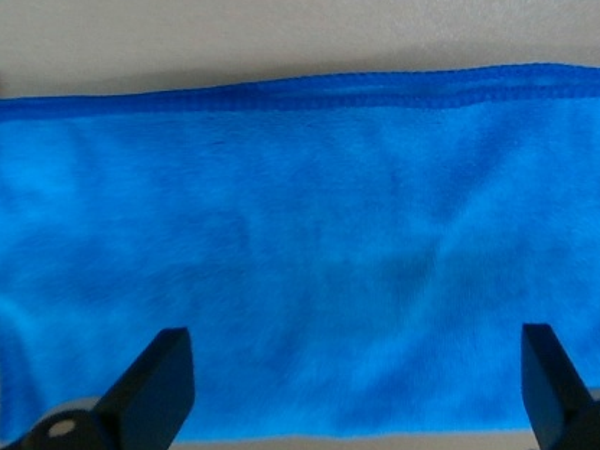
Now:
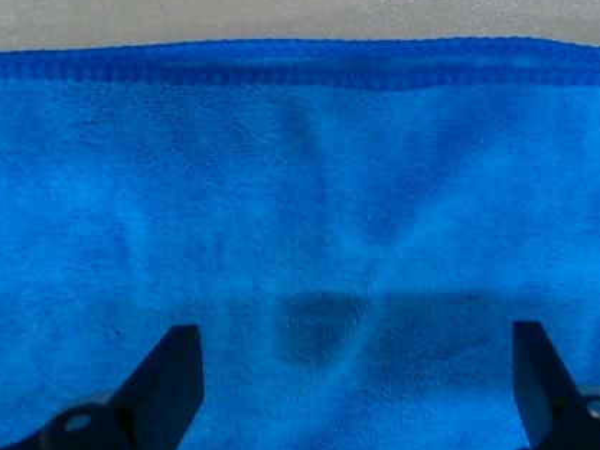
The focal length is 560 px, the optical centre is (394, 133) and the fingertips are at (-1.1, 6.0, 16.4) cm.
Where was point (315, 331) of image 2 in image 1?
[393, 291]
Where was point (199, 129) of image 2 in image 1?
[301, 143]
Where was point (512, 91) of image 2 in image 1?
[537, 104]
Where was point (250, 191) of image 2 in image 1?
[341, 188]
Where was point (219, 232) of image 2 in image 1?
[318, 220]
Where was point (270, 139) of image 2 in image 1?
[355, 148]
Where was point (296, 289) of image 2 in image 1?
[378, 260]
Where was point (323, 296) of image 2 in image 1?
[398, 264]
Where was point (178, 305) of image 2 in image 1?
[288, 277]
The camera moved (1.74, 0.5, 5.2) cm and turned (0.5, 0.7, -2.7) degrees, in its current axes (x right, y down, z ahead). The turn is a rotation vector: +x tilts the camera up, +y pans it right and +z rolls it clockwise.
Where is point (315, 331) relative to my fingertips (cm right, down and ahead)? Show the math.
Same point in image 1: (393, 291)
Lens distortion: small
Corrected for the turn = (393, 291) rotated by (-0.5, -0.7, 2.7) degrees = (379, 296)
Shift in x = 379 - 315 = 64 px
Pixels from centre = 379 - 394 = -15 px
Depth = (focal length * move right - pixels from centre * move ahead) / shift = (560 * 1.74 - (-15) * 5.2) / 64 = (974.4 - (-78)) / 64 = 1052.4 / 64 = 16.4 cm
Right of the camera = (x - centre x) * depth / focal length = (315 - 394) * 16.4 / 560 = -2.3 cm
Down from the camera = (y - centre y) * depth / focal length = (331 - 133) * 16.4 / 560 = 5.8 cm
Offset = (right, down, depth) - fingertips = (-2.3, 5.8, 16.4) - (-1.1, 6.0, 16.4) = (-1.2, -0.2, 0.0) cm
Is that point where the fingertips would close? yes
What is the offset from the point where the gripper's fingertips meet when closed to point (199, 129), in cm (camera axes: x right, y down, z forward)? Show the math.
Same point in image 1: (301, 143)
Lens distortion: small
Corrected for the turn = (301, 143) rotated by (-0.5, -0.7, 2.7) degrees = (293, 143)
Shift in x = 293 - 199 = 94 px
Pixels from centre = 293 - 394 = -101 px
Depth = (focal length * move right - pixels from centre * move ahead) / shift = (560 * 1.74 - (-101) * 5.2) / 94 = (974.4 - (-525.2)) / 94 = 1499.6 / 94 = 16.0 cm
Right of the camera = (x - centre x) * depth / focal length = (199 - 394) * 16.0 / 560 = -5.6 cm
Down from the camera = (y - centre y) * depth / focal length = (129 - 133) * 16.0 / 560 = -0.1 cm
Offset = (right, down, depth) - fingertips = (-5.6, -0.1, 16.0) - (-1.1, 6.0, 16.4) = (-4.5, -6.1, -0.4) cm
Is that point where the fingertips would close? no
